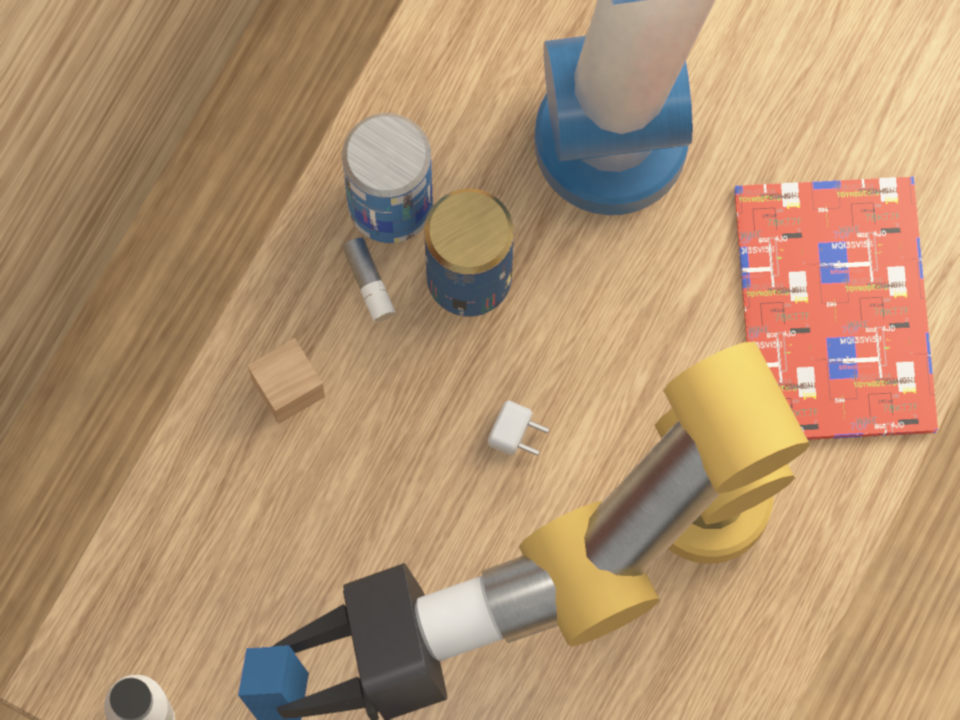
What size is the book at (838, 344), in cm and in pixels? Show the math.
Physical size ≈ 20.4 cm
Edges: (825, 181), (846, 437)
Size in pixels = √((846 − 825)² + (437 − 181)²) = 257 px
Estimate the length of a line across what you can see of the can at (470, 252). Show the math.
Physical size ≈ 6.4 cm
Edges: (425, 252), (512, 252)
Size in pixels = 512 − 425 = 87 px
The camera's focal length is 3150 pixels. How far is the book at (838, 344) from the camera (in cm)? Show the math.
Depth = focal length × physical size / size in pixels = 3150 × 20.4 / 257 = 250.0 cm
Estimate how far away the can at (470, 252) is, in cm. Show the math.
Depth = focal length × physical size / size in pixels = 3150 × 6.4 / 87 = 231.7 cm
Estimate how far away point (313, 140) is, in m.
3.226
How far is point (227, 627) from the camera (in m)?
2.358
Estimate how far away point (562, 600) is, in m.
2.179
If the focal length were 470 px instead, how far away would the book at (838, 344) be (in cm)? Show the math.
Depth = focal length × physical size / size in pixels = 470 × 20.4 / 257 = 37.3 cm
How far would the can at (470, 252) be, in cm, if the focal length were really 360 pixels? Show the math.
Depth = focal length × physical size / size in pixels = 360 × 6.4 / 87 = 26.5 cm
